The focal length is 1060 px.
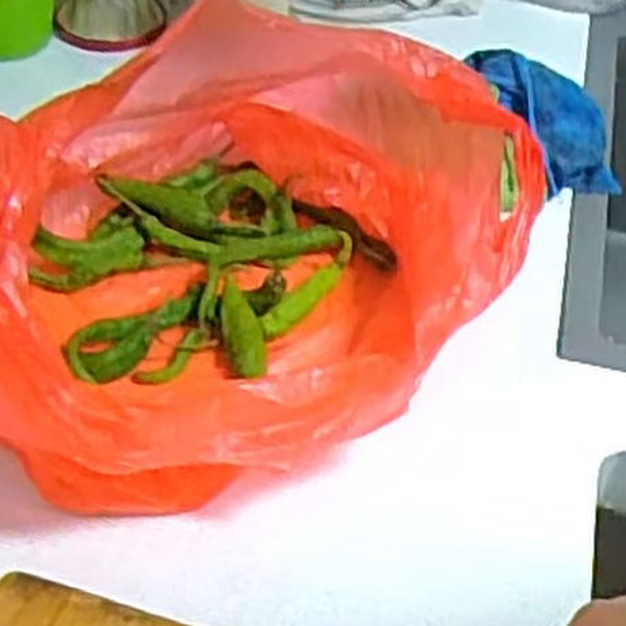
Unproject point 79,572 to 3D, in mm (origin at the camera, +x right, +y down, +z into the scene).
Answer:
(-101, 112, 470)

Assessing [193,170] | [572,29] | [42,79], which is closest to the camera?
[193,170]

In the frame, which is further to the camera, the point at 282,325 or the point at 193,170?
the point at 193,170

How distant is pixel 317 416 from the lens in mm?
485

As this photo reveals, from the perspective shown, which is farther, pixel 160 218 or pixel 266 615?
pixel 160 218

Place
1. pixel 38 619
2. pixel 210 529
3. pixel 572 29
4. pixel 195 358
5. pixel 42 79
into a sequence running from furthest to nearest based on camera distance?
1. pixel 572 29
2. pixel 42 79
3. pixel 195 358
4. pixel 210 529
5. pixel 38 619

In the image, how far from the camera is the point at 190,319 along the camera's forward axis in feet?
1.906

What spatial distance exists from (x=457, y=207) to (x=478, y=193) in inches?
0.71

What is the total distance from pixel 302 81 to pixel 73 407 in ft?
0.976

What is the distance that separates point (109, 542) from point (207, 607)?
0.189 ft

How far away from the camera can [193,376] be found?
56.6 cm

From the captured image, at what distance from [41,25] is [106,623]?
438 millimetres

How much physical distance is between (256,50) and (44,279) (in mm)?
174

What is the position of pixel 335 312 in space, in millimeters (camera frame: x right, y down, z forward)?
(13, -1, 592)

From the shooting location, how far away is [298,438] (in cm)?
47.6

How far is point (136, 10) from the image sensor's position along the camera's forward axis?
0.779m

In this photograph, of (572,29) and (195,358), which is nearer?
(195,358)

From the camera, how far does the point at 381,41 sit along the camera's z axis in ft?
1.923

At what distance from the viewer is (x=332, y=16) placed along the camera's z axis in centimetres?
82.7

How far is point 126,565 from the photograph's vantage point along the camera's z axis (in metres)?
0.477

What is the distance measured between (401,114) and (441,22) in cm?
18.7

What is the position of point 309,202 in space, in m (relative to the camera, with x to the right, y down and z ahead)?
(-0.002, -0.066, 0.628)

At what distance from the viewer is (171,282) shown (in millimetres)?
605
